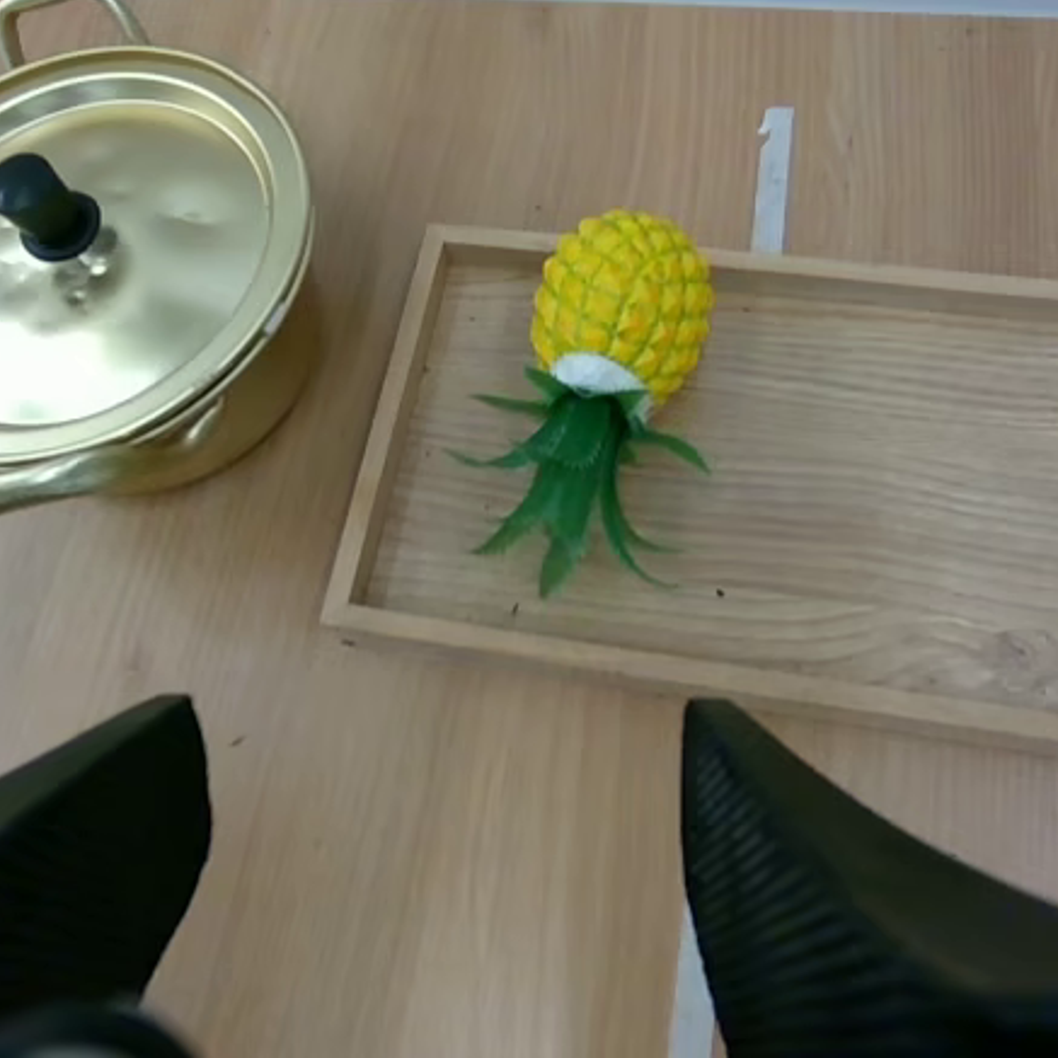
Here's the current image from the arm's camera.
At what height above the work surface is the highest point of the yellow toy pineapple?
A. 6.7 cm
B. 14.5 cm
A.
